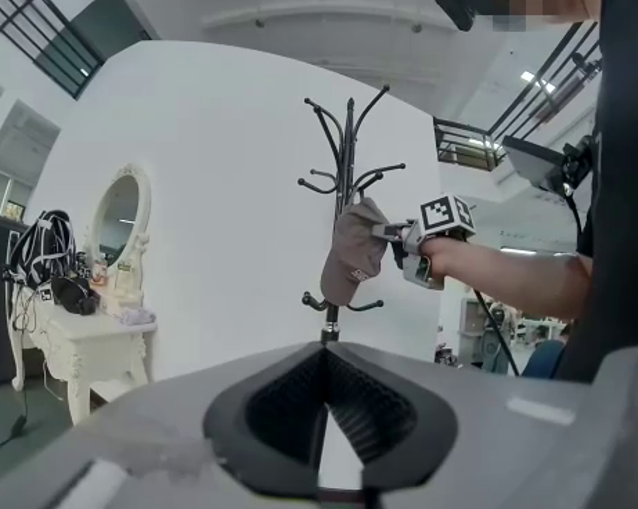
What's the depth to the surface at (413, 343)? (in centimeters)
It's roughly 77.3 centimetres from the lens.
the depth at the surface at (220, 356)? (in centimeters)
Maybe 83.9 centimetres.
How far is the surface at (375, 313) from the surface at (497, 208)? (in centimeters)
About 309.6 centimetres.
Is it the surface at (375, 313) or the surface at (497, 208) that's farther from the camera?
The surface at (497, 208) is the more distant one.
What distance separates the surface at (460, 310) from the camera? (in centimeters)
The depth is 333.7 centimetres.
how far away is the surface at (460, 310) from the surface at (217, 257)
(in centimeters)
~398.5 centimetres
the depth at the surface at (312, 172)? (in centimeters)
80.1 centimetres.
Give the depth of the surface at (217, 257) relative to the camera. (in centimeters)
Approximately 90.4 centimetres.
